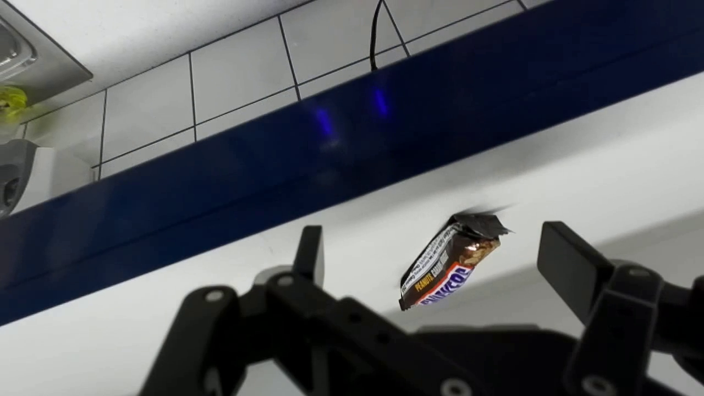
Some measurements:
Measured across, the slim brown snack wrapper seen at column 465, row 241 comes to 1.3 in.
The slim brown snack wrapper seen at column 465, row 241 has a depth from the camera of 9.4 in.
